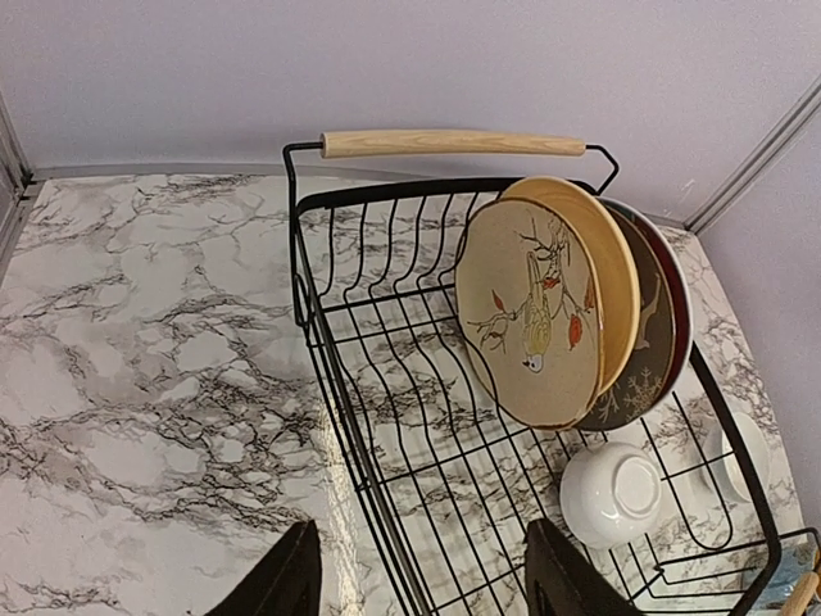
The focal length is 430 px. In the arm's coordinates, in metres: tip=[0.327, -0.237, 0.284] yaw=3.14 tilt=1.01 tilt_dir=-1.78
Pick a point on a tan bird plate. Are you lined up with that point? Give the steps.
Tan bird plate: pixel (533, 315)
Where the gripper would land, going straight down: (323, 552)
Error right in the image ≈ 0.150 m
Error up in the image ≈ 0.187 m
Image right, in the arm's axes = (cos(yaw), sin(yaw)) = (cos(3.14), sin(3.14)) = (-1.000, 0.002)
Image up, in the arm's axes = (-sin(yaw), cos(yaw)) = (-0.002, -1.000)
Move = error right × image right + error up × image up = 0.150 × (-1.000, 0.002) + 0.187 × (-0.002, -1.000) = (-0.150, -0.187) m
Goal = tip + move = (0.327, -0.237) + (-0.150, -0.187) = (0.177, -0.424) m
Length of the move = √((-0.150)² + (-0.187)²) = 0.240 m
Lined up (within 0.02 m)? 0.240 ≥ 0.02, so no
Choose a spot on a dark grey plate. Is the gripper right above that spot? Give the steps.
Dark grey plate: pixel (645, 353)
Where the gripper would land, going straight down: (323, 552)
Error right in the image ≈ 0.222 m
Error up in the image ≈ 0.134 m
Image right, in the arm's axes = (cos(yaw), sin(yaw)) = (cos(3.14), sin(3.14)) = (-1.000, 0.002)
Image up, in the arm's axes = (-sin(yaw), cos(yaw)) = (-0.002, -1.000)
Move = error right × image right + error up × image up = 0.222 × (-1.000, 0.002) + 0.134 × (-0.002, -1.000) = (-0.222, -0.134) m
Goal = tip + move = (0.327, -0.237) + (-0.222, -0.134) = (0.105, -0.371) m
Length of the move = √((-0.222)² + (-0.134)²) = 0.259 m
Lined up (within 0.02 m)? 0.259 ≥ 0.02, so no
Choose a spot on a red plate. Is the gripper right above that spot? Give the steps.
Red plate: pixel (679, 293)
Where the gripper would land, going straight down: (323, 552)
Error right in the image ≈ 0.225 m
Error up in the image ≈ 0.161 m
Image right, in the arm's axes = (cos(yaw), sin(yaw)) = (cos(3.14), sin(3.14)) = (-1.000, 0.002)
Image up, in the arm's axes = (-sin(yaw), cos(yaw)) = (-0.002, -1.000)
Move = error right × image right + error up × image up = 0.225 × (-1.000, 0.002) + 0.161 × (-0.002, -1.000) = (-0.225, -0.161) m
Goal = tip + move = (0.327, -0.237) + (-0.225, -0.161) = (0.102, -0.398) m
Length of the move = √((-0.225)² + (-0.161)²) = 0.277 m
Lined up (within 0.02 m)? 0.277 ≥ 0.02, so no
